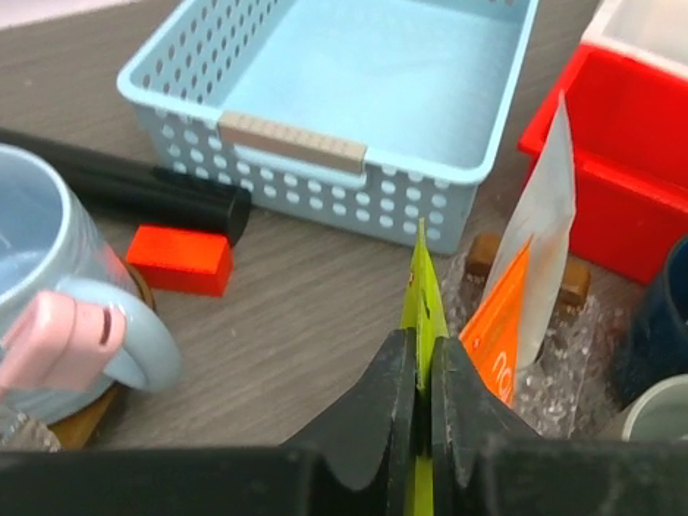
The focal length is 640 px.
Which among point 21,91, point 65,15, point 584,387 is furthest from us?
point 65,15

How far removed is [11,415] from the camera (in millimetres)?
223

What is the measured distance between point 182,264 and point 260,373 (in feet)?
0.239

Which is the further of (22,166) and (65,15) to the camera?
(65,15)

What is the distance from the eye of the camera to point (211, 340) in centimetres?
35.9

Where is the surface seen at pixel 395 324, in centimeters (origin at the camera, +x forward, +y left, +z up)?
(36.2, -3.0, -3.8)

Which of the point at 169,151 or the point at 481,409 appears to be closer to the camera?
the point at 481,409

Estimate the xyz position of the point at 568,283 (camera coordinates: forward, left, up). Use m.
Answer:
(0.283, -0.104, -0.012)

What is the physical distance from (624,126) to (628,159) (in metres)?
0.027

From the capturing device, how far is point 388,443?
0.280 ft

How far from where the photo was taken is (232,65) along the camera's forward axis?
47.7 cm

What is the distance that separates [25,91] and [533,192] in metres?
0.410

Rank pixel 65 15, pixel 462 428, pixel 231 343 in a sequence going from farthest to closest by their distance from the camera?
pixel 65 15 → pixel 231 343 → pixel 462 428

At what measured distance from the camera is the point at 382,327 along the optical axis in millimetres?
362

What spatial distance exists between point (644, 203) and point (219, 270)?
0.238 meters

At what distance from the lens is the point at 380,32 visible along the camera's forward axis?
1.743ft

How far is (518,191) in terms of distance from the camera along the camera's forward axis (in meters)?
0.429

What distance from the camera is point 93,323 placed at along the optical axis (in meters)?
0.165

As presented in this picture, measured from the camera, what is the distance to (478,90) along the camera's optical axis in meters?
0.489

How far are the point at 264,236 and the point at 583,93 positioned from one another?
0.773 feet

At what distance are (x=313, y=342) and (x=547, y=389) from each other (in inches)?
5.12

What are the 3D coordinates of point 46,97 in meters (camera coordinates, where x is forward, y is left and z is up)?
(0.482, 0.207, 0.113)
